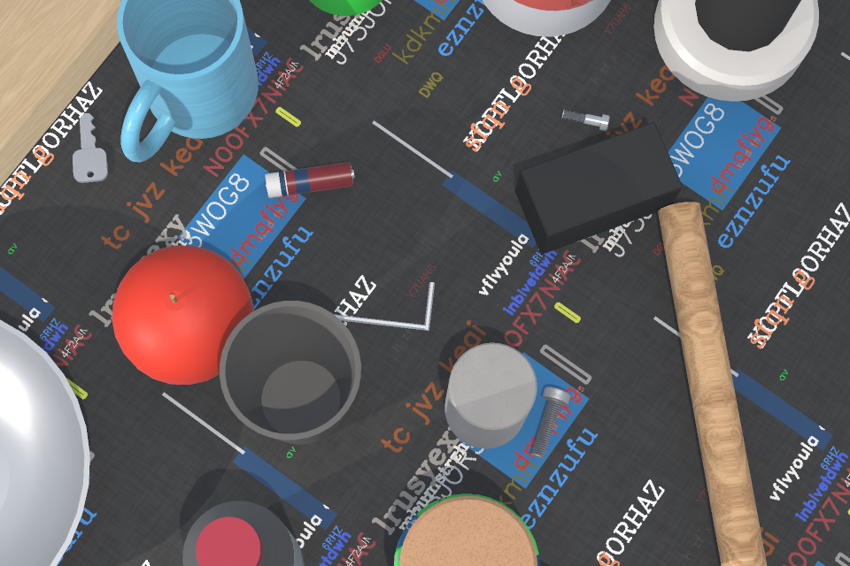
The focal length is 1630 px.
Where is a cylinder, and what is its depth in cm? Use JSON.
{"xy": [490, 394], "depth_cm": 85.1}
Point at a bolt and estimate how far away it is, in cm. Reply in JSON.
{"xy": [549, 418], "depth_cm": 91.6}
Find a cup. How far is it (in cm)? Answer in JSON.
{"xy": [290, 371], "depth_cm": 92.7}
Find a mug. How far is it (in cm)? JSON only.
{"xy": [183, 50], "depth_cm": 97.0}
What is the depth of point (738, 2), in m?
0.885
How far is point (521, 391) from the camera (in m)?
0.852
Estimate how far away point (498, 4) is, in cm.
96.4
